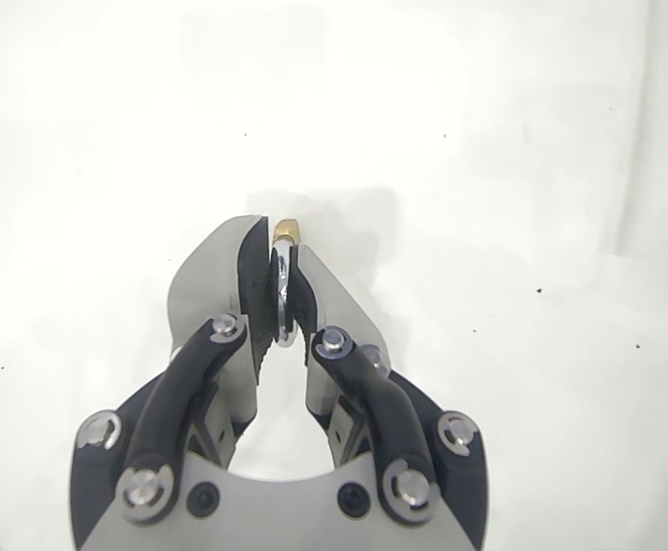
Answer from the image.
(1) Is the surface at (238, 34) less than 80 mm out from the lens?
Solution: no
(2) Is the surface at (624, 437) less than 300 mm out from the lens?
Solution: yes
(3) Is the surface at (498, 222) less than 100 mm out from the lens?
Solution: no
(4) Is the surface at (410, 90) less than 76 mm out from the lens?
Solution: no
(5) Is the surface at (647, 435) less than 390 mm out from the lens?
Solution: yes
